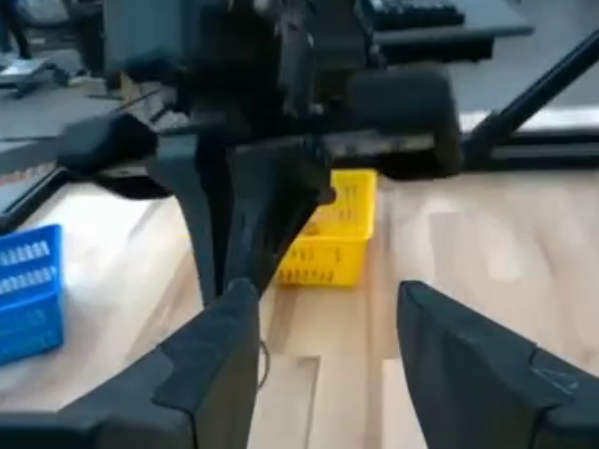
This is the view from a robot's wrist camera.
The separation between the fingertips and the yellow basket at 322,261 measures 311 millimeters.
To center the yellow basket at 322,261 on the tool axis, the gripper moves 20 millimeters right and 126 millimeters down.
